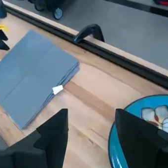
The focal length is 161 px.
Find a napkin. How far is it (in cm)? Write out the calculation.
Pixel: (30, 80)
Edge pixels: (0, 106), (58, 47)
Size in the image = √((58 - 0)² + (106 - 47)²) = 83 px
Real size ≈ 24.1 cm
Distance = focal length · real size / size in the image = 161 · 24.1 / 83 = 46.7 cm
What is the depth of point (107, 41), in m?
1.427
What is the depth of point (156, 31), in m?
1.332
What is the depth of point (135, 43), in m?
1.345
